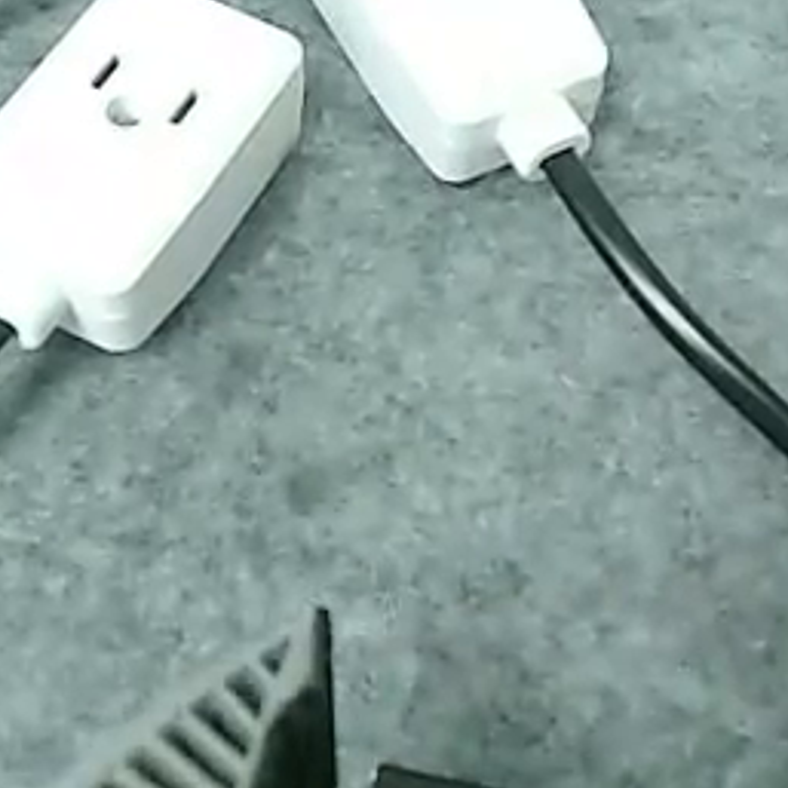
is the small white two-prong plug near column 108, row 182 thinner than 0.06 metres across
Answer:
yes
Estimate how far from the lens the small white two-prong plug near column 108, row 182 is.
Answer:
0.173 metres
